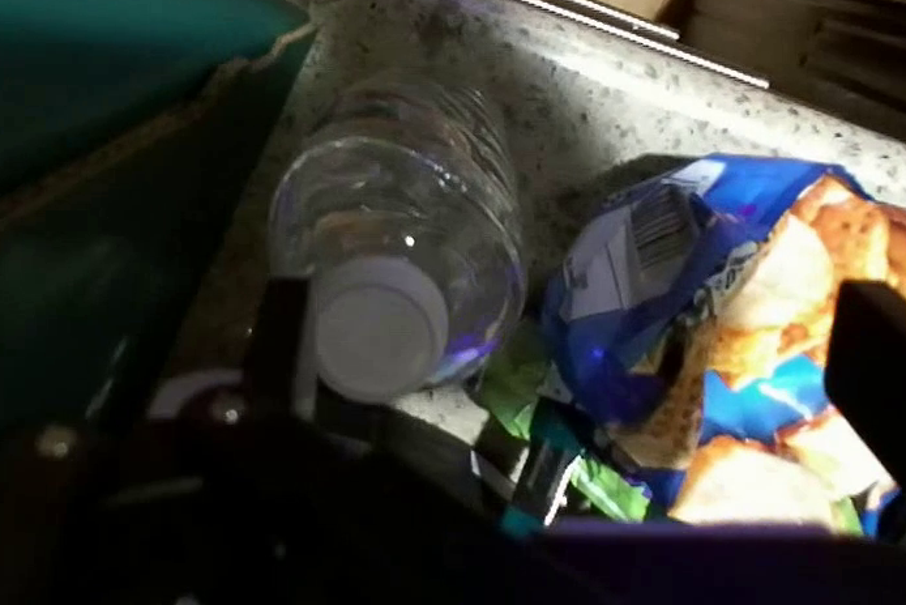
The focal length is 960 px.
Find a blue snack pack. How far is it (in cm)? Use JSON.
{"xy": [713, 256], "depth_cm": 25.9}
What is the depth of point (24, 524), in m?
0.094
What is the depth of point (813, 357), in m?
0.289
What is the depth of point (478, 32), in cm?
36.0
